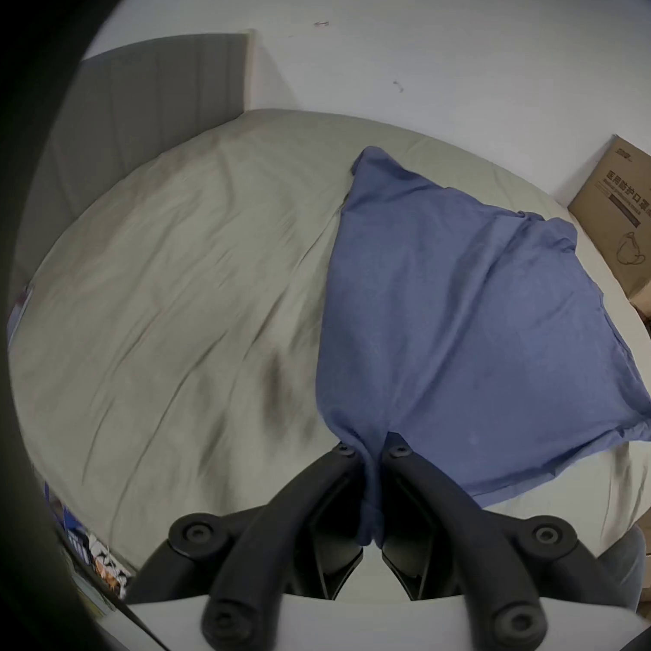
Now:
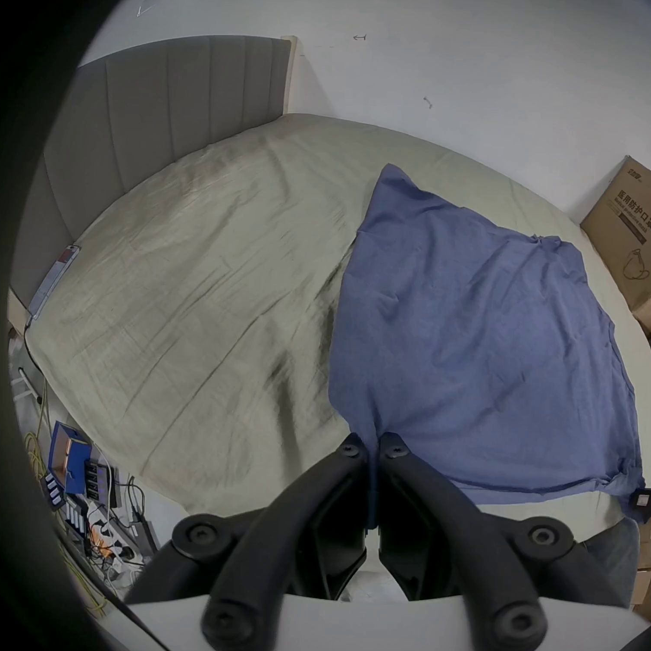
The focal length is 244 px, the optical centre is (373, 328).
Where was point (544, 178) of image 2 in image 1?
[527, 160]
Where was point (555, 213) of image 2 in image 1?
[541, 196]
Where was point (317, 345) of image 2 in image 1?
[260, 407]
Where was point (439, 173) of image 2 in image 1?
[414, 160]
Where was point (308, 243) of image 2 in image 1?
[250, 264]
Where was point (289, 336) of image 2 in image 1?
[226, 397]
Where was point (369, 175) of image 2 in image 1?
[331, 168]
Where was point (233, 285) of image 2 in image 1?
[162, 332]
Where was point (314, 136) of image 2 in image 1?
[273, 131]
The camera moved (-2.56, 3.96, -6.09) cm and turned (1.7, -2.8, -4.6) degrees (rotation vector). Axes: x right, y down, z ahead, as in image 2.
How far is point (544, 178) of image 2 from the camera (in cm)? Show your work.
In image 1: (527, 160)
Lens distortion: too large to triangulate
Depth ≈ 78.5 cm
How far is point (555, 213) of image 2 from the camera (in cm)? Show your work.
In image 1: (541, 196)
Lens distortion: too large to triangulate
Depth ≈ 75.5 cm
